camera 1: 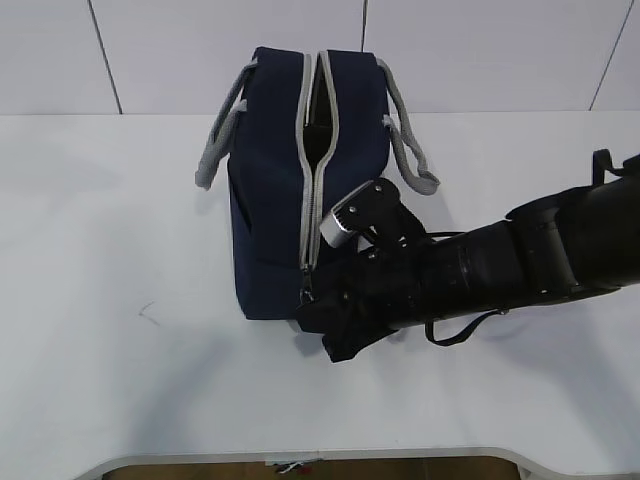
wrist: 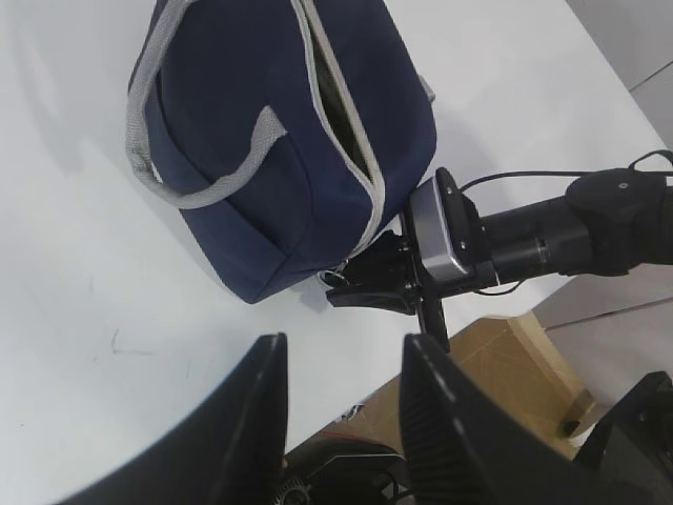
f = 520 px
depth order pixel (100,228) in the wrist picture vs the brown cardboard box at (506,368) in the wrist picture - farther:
The brown cardboard box at (506,368) in the wrist picture.
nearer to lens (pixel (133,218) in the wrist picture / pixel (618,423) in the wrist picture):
Pixel (133,218) in the wrist picture.
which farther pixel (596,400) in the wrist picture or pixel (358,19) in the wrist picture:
Pixel (596,400) in the wrist picture.
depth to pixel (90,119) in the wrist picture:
18.7 inches.
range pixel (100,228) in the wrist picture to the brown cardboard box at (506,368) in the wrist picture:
52.2 inches.
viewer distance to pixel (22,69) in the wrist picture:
18.4 inches.
